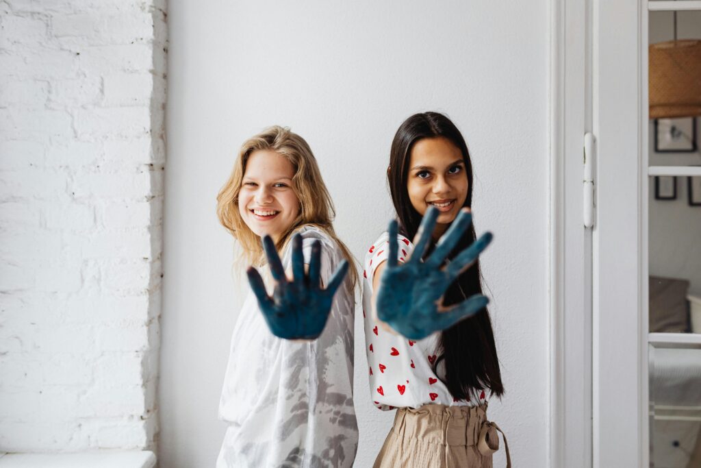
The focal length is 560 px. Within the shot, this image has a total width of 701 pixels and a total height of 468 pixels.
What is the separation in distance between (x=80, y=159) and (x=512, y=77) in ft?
4.27

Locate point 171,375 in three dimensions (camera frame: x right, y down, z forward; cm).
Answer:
(-55, 44, 173)

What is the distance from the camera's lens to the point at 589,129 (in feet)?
5.42

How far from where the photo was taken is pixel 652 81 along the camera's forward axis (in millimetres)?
1646

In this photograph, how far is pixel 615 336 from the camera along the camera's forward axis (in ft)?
5.36

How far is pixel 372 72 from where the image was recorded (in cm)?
168

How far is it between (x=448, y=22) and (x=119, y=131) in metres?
1.03

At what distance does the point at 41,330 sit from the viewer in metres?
1.65

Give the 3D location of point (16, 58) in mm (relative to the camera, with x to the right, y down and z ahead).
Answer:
(-981, -515, 1647)

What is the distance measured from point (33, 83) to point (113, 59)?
0.24m

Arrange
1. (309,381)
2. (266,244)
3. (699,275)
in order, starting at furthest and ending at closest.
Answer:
(699,275) > (309,381) > (266,244)

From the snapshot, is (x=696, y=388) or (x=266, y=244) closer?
(x=266, y=244)

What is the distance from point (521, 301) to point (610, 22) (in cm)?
85

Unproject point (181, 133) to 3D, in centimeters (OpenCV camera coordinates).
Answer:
(-52, -31, 173)

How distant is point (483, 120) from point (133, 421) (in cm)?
136

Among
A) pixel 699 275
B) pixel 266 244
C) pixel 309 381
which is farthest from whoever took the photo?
pixel 699 275

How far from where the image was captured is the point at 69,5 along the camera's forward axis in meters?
1.65

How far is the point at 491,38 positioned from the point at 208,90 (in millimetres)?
868

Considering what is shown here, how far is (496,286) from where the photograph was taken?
5.49 feet

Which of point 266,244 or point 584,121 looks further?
point 584,121

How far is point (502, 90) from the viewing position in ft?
5.46

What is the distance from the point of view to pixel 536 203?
1.67 m
